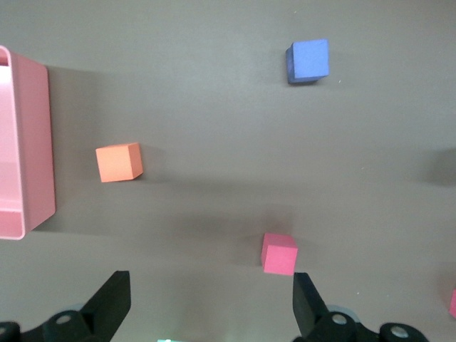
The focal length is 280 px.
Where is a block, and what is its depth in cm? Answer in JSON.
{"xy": [119, 160], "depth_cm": 49.8}
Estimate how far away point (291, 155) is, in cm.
55.4
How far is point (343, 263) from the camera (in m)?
0.603
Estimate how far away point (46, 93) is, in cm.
52.3
